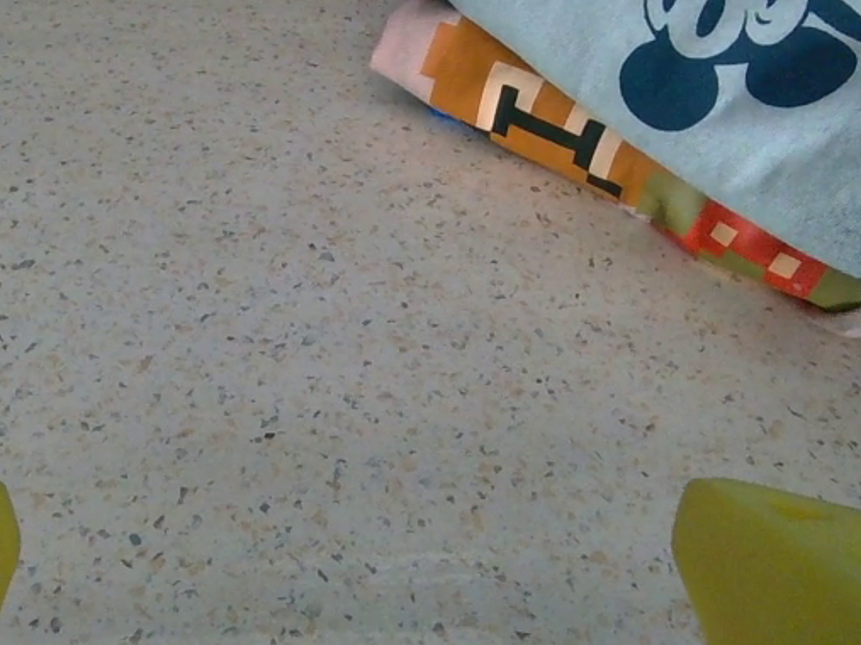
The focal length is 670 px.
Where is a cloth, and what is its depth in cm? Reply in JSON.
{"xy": [435, 53], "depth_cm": 25.9}
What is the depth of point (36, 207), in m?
0.24
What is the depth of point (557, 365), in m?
0.21
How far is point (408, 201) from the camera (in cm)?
25.1
